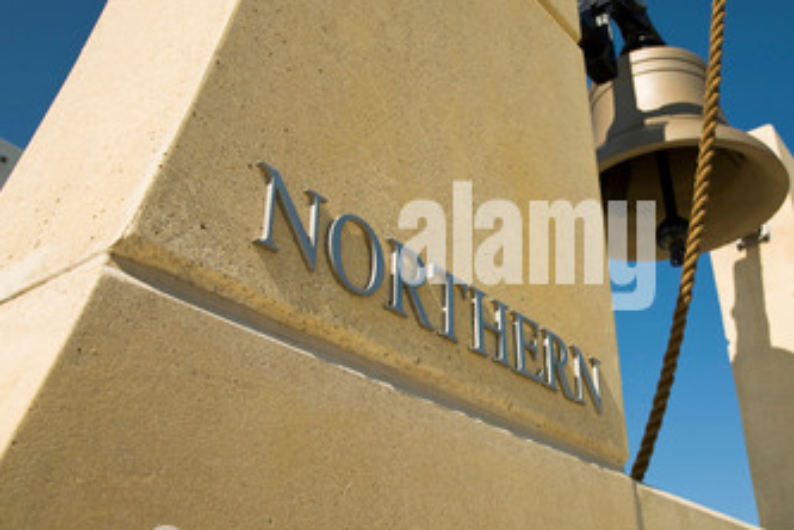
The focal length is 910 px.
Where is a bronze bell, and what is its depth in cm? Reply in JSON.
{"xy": [671, 151], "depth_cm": 311.4}
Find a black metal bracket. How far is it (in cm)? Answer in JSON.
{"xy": [599, 25], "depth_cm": 309.1}
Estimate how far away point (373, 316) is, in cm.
156.7
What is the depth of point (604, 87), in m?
3.026
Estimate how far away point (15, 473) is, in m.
1.211
